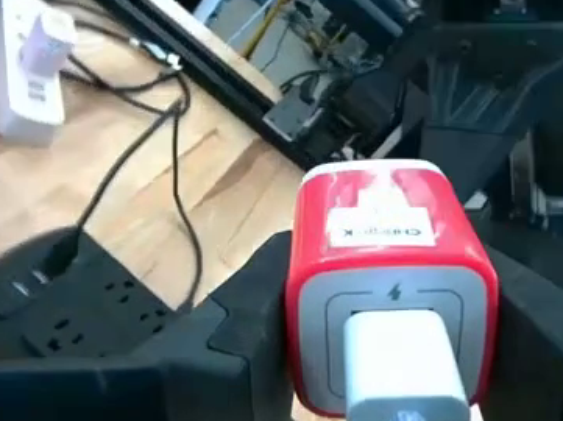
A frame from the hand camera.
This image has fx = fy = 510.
[request] What distance separates the red charger at (390, 273) from the camera in cm? Answer in a sentence.
[reply] Its depth is about 7.5 cm.
